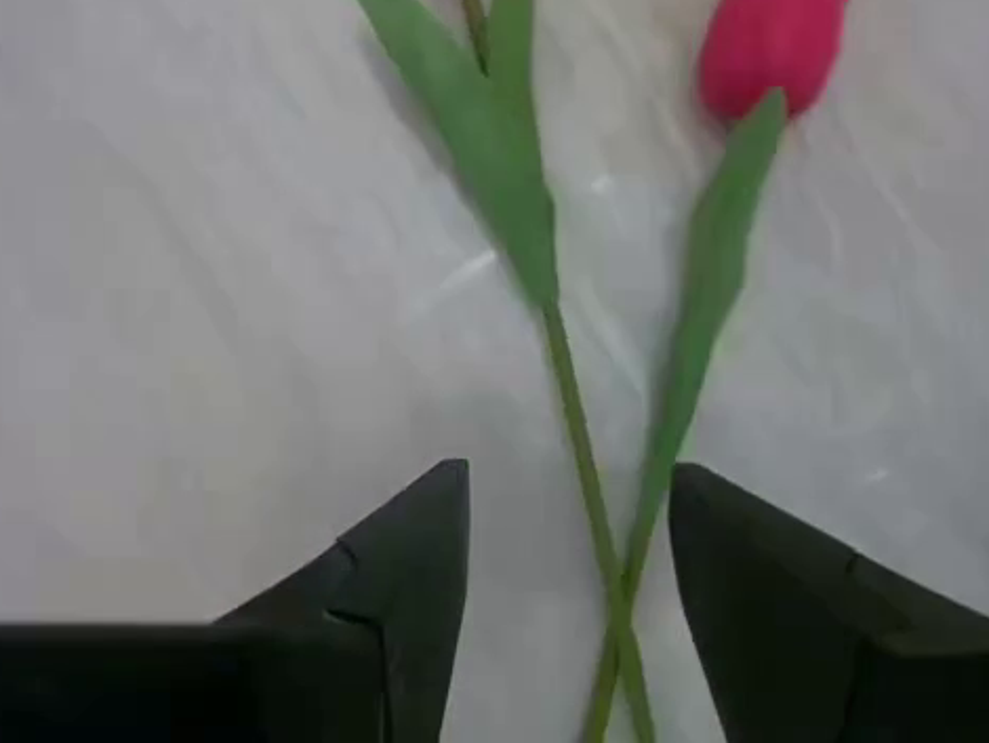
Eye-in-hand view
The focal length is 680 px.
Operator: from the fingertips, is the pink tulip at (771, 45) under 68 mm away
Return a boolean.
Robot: False
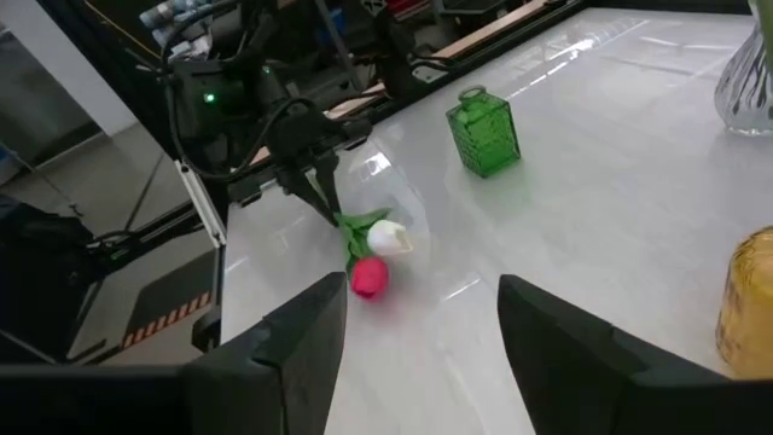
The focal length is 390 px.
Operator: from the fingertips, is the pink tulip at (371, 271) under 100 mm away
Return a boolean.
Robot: False
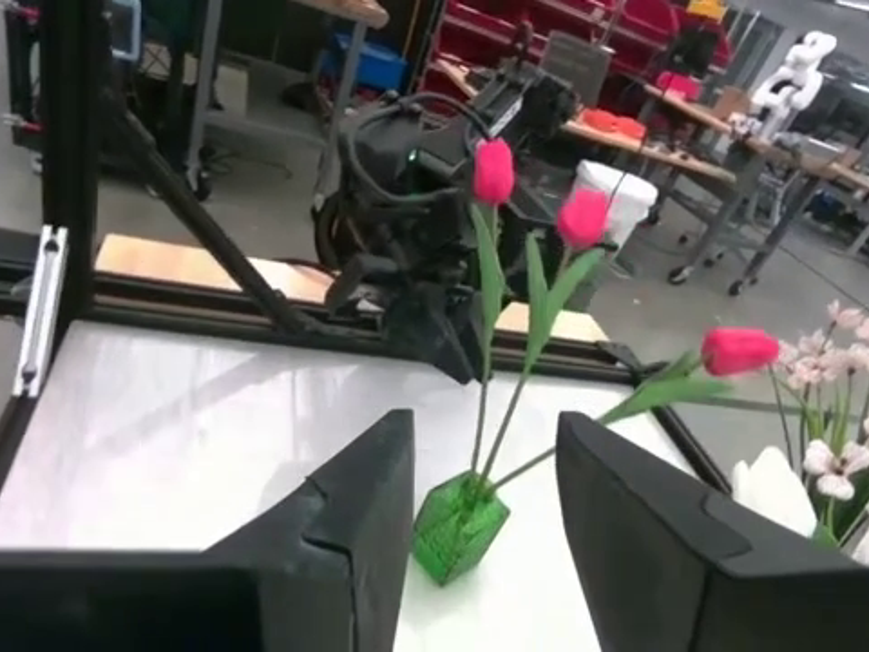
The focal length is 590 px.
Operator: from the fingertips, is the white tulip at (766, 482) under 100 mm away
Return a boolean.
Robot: False
